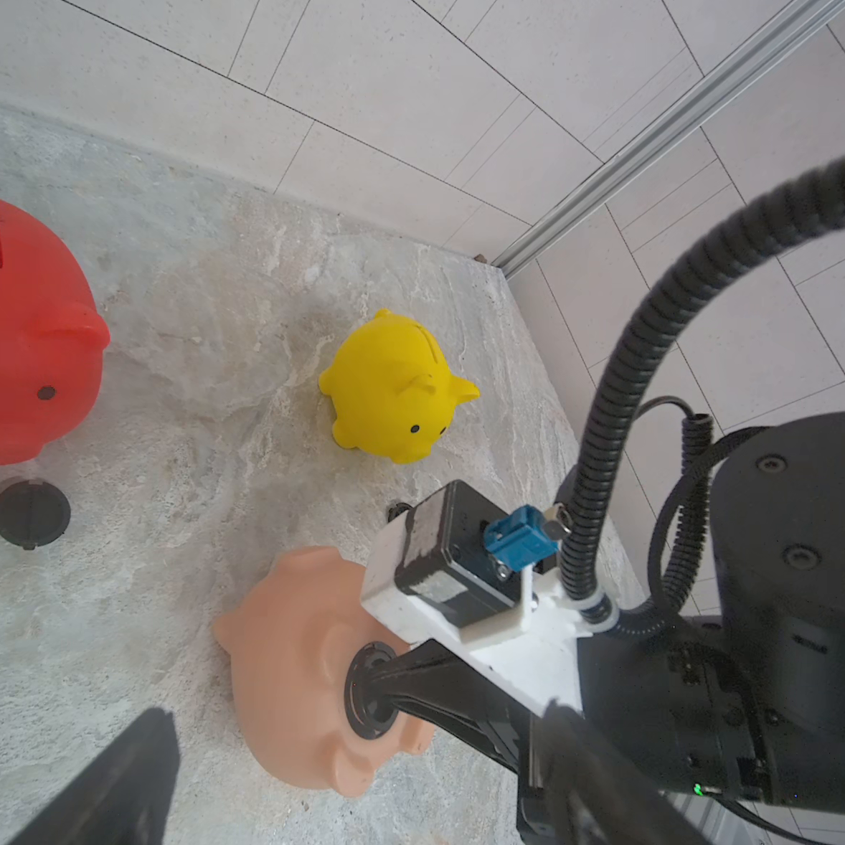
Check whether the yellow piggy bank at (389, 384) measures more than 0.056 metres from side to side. Yes
